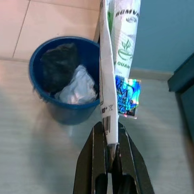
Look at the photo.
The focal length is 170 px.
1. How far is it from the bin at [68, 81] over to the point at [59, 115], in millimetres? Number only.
152
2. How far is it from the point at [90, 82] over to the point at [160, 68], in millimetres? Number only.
440
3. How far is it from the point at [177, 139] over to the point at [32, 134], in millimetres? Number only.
729
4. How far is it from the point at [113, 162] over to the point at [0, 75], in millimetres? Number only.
931
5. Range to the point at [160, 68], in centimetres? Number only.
93.1
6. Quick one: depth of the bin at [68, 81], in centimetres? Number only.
71.4
